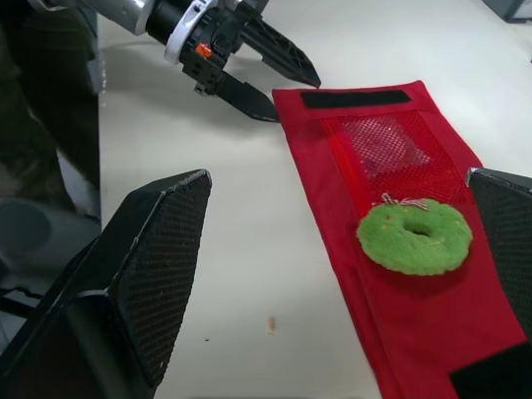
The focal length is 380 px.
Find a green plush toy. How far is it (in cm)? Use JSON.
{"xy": [413, 236], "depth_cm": 26.0}
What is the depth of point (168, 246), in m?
0.07
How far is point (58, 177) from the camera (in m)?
0.75
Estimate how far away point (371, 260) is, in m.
0.28
